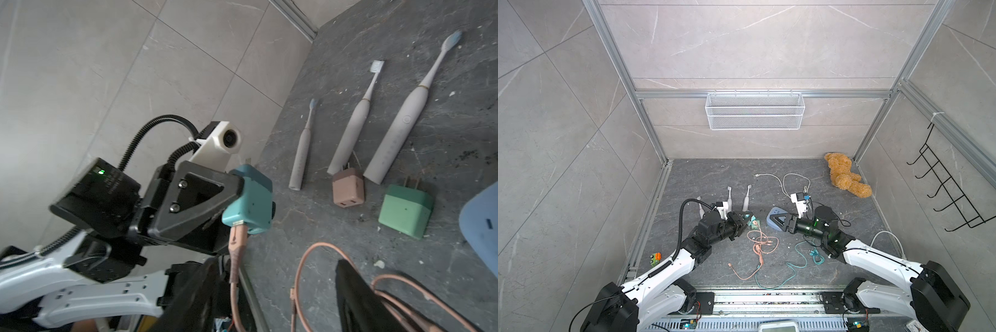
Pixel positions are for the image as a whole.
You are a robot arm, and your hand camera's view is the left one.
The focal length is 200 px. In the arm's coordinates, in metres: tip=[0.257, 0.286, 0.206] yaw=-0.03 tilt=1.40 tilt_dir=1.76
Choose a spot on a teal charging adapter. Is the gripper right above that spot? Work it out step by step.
Teal charging adapter: at (247, 205)
Where the gripper would land: (452, 324)
Error right in the picture ≈ -0.044 m
Error up in the picture ≈ 0.055 m
Picture right, in the arm's axes = (cos(yaw), sin(yaw)) = (cos(-0.03), sin(-0.03)) = (1.000, -0.030)
Picture up, in the arm's axes = (-sin(yaw), cos(yaw)) = (0.030, 1.000)
Move = error right * picture right + error up * picture up = -0.044 * (1.000, -0.030) + 0.055 * (0.030, 1.000) = (-0.042, 0.056) m
Goal = tip + move = (0.257, 0.286) + (-0.042, 0.056) = (0.215, 0.342) m
Length of the move = sqrt((-0.042)^2 + 0.056^2) = 0.070 m
Lined up (within 0.02 m)? 0.070 >= 0.02, so no
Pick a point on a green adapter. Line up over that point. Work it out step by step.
Green adapter: at (405, 212)
Where the gripper would land: (452, 324)
Error right in the picture ≈ 0.014 m (as if seen from straight overhead; perspective puts the point's pixel left of the landing spot)
Error up in the picture ≈ 0.081 m
Picture right, in the arm's axes = (cos(yaw), sin(yaw)) = (cos(-0.03), sin(-0.03)) = (1.000, -0.030)
Picture up, in the arm's axes = (-sin(yaw), cos(yaw)) = (0.030, 1.000)
Move = error right * picture right + error up * picture up = 0.014 * (1.000, -0.030) + 0.081 * (0.030, 1.000) = (0.016, 0.081) m
Goal = tip + move = (0.257, 0.286) + (0.016, 0.081) = (0.273, 0.367) m
Length of the move = sqrt(0.016^2 + 0.081^2) = 0.083 m
Lined up before moving (within 0.02 m)? 0.083 >= 0.02, so no
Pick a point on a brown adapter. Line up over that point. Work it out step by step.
Brown adapter: at (348, 187)
Where the gripper would land: (452, 324)
Error right in the picture ≈ -0.042 m
Error up in the picture ≈ 0.146 m
Picture right, in the arm's axes = (cos(yaw), sin(yaw)) = (cos(-0.03), sin(-0.03)) = (1.000, -0.030)
Picture up, in the arm's axes = (-sin(yaw), cos(yaw)) = (0.030, 1.000)
Move = error right * picture right + error up * picture up = -0.042 * (1.000, -0.030) + 0.146 * (0.030, 1.000) = (-0.038, 0.147) m
Goal = tip + move = (0.257, 0.286) + (-0.038, 0.147) = (0.219, 0.433) m
Length of the move = sqrt((-0.038)^2 + 0.147^2) = 0.152 m
Lined up before moving (within 0.02 m)? 0.152 >= 0.02, so no
